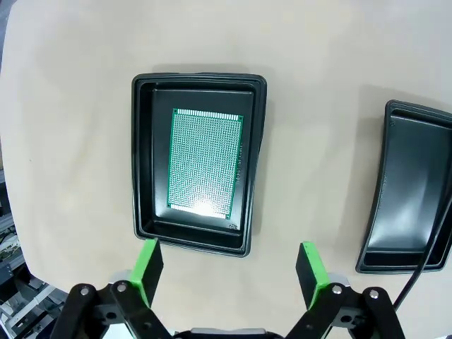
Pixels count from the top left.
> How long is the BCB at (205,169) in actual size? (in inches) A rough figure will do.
5 inches
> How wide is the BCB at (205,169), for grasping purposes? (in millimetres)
82 millimetres
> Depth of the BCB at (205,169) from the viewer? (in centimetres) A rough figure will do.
28 centimetres
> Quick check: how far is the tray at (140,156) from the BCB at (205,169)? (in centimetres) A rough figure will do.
8 centimetres
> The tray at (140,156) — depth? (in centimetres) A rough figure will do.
27 centimetres
